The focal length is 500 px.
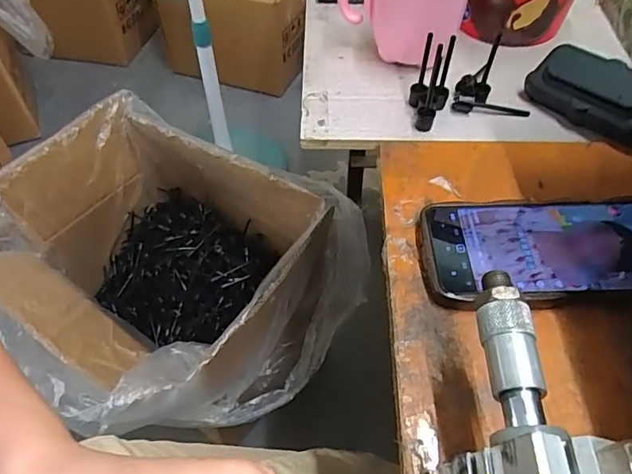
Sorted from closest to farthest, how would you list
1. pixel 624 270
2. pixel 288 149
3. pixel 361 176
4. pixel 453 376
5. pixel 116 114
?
pixel 453 376, pixel 624 270, pixel 116 114, pixel 361 176, pixel 288 149

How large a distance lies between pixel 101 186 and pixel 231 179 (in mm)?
277

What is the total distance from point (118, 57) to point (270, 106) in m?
0.654

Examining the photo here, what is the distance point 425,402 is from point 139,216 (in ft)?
2.863

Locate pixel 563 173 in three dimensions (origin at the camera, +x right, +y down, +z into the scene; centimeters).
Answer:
(18.3, -4.7, 37.9)

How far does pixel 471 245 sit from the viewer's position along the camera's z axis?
327 mm

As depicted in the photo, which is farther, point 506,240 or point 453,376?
point 506,240

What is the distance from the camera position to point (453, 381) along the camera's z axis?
11.08 inches

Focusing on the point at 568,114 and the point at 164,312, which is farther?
the point at 164,312

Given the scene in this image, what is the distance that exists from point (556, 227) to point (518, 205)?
0.028 meters

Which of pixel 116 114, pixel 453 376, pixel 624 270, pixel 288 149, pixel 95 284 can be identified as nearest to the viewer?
pixel 453 376

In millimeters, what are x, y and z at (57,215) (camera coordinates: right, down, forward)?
(-462, -39, 877)

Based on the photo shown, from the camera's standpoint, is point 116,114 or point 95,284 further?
point 95,284

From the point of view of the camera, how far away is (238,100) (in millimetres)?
1586

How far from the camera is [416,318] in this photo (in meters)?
0.308

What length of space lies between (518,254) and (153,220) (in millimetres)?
828

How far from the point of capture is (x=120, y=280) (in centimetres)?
100.5

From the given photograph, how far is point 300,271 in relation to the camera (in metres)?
0.670

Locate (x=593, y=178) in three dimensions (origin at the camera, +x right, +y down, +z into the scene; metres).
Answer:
(0.201, -0.042, 0.372)

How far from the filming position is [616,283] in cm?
30.9

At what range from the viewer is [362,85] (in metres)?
0.457

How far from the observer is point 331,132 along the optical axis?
0.418 m

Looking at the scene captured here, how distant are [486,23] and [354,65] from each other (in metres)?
0.132
